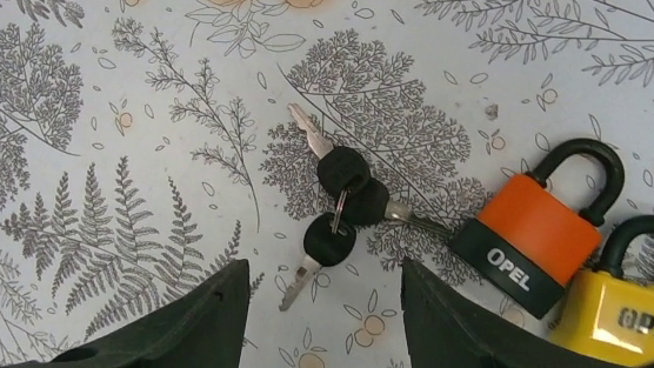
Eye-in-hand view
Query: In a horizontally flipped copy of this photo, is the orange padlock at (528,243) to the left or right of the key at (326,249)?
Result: left
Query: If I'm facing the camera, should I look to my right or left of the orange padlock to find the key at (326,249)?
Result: right
